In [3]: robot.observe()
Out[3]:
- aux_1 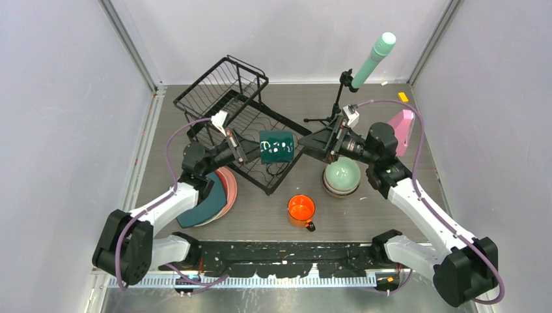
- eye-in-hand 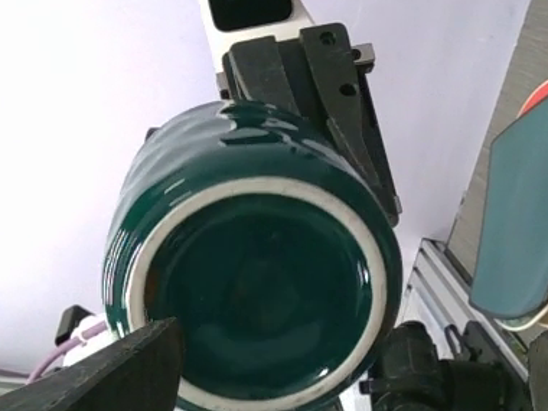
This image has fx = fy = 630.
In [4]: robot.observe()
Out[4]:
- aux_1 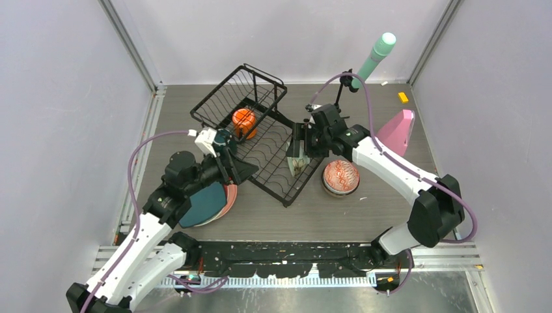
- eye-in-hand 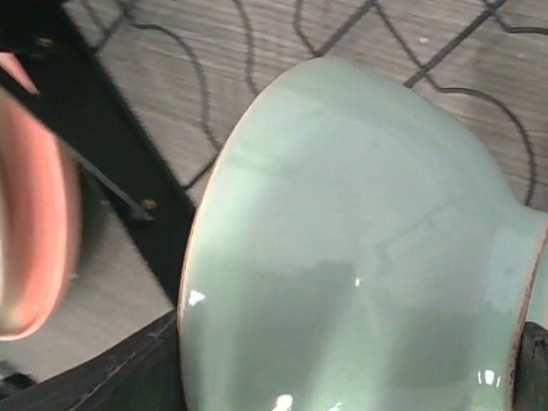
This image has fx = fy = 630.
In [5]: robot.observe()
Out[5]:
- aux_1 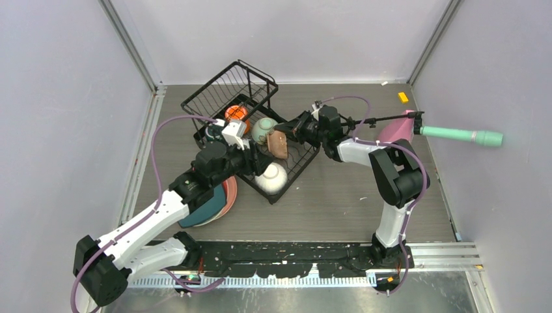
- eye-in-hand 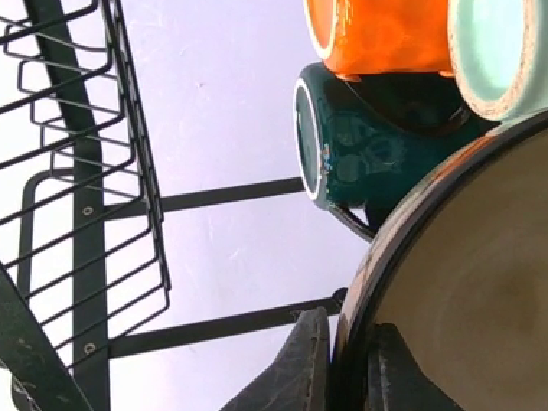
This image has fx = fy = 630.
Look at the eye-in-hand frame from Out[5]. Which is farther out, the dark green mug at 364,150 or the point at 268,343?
The point at 268,343.

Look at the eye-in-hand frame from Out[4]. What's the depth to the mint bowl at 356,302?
Around 12.3 centimeters.

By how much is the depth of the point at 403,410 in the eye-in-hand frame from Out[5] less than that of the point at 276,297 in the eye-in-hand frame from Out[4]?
3.9 centimeters.

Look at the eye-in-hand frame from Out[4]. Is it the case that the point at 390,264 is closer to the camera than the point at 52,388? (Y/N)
N.

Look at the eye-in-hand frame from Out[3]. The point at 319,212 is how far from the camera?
Around 16.3 centimeters.

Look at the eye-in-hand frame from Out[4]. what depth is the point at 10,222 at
Around 35.7 centimeters.

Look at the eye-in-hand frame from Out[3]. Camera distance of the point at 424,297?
Around 83.6 centimeters.

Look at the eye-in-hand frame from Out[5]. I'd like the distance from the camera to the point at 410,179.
Around 33.1 centimeters.

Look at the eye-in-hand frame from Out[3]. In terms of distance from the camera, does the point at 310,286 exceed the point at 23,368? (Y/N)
N.

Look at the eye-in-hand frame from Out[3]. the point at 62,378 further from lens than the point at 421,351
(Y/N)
N.

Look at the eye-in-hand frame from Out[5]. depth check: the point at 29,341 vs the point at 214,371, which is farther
The point at 214,371.

